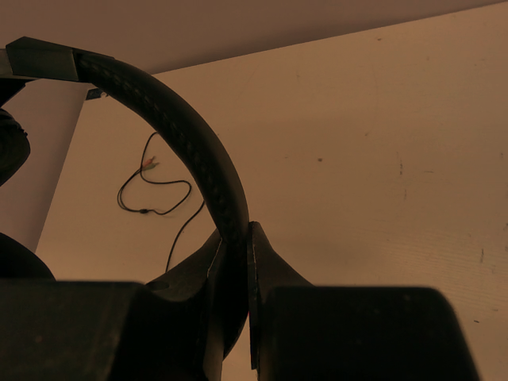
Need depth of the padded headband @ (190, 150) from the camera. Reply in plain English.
It's about 10.5cm away.

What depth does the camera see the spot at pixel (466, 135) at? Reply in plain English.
I'd estimate 37.5cm.

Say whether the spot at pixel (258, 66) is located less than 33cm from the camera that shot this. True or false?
false

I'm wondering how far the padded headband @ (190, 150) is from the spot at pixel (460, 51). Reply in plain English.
Best guess: 45.5cm.

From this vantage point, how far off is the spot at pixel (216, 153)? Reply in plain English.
11.0cm or so.

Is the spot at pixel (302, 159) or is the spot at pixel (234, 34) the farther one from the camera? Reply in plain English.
the spot at pixel (234, 34)

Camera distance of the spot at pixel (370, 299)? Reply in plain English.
Approximately 3.3cm.

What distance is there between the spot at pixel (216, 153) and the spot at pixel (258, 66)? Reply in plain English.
Somewhere around 51.5cm.

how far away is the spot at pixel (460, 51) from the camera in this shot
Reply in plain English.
40.5cm or so.

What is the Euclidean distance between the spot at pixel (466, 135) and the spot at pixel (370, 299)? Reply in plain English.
They're about 43.0cm apart.

